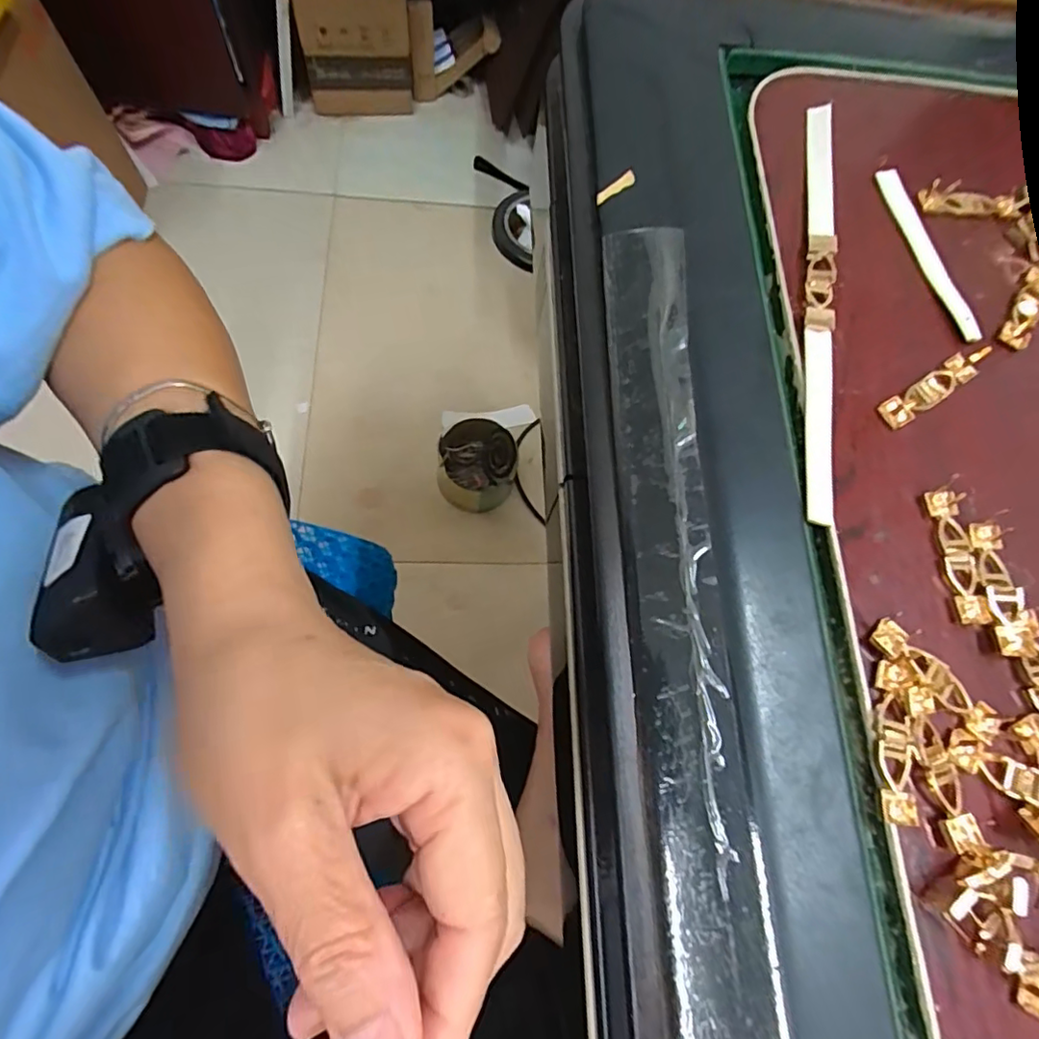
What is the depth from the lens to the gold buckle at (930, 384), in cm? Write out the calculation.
Edges: (883, 422), (992, 348)
Actual size parallel to the image plane: about 5.4 cm
Apparent size = sqrt((992 - 883)^2 + (422 - 348)^2) = 132 px
Focal length: about 570 px
Distance from the camera = focal length * actual size / apparent size = 570 * 5.4 / 132 = 23.3 cm
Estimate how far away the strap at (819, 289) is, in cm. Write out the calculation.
Edges: (821, 105), (816, 526)
Actual size parallel to the image plane: about 18.2 cm
Apparent size = sqrt((821 - 816)^2 + (526 - 105)^2) = 421 px
Distance from the camera = focal length * actual size / apparent size = 570 * 18.2 / 421 = 24.6 cm
